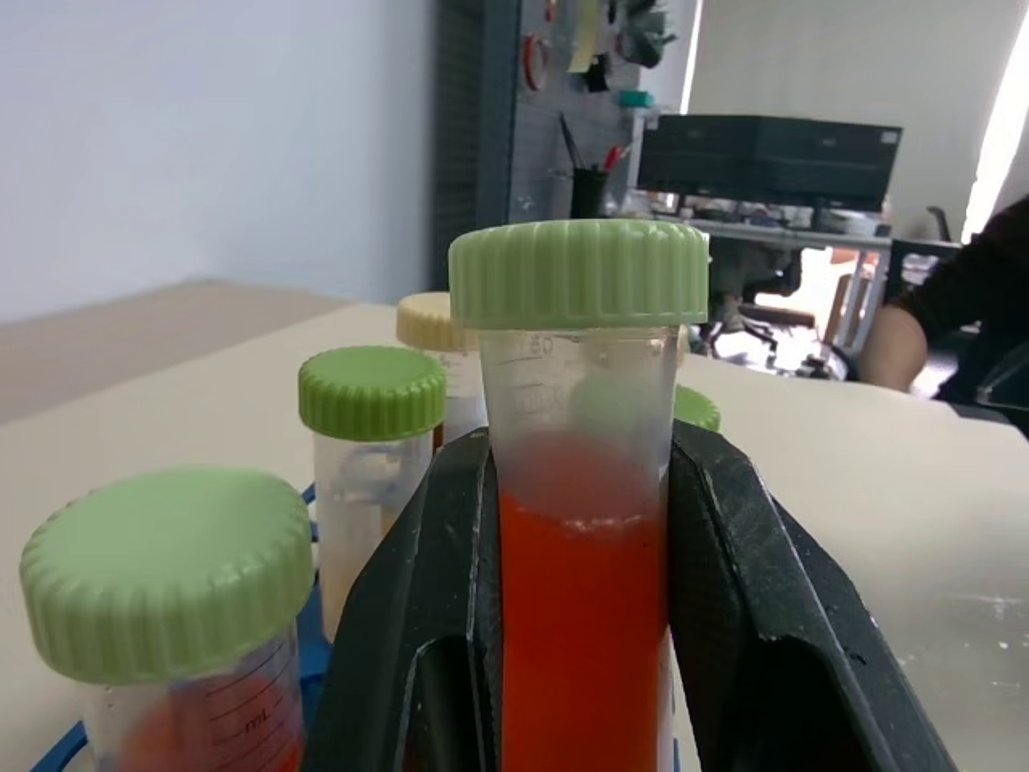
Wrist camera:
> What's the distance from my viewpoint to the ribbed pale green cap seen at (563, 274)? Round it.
0.07 metres
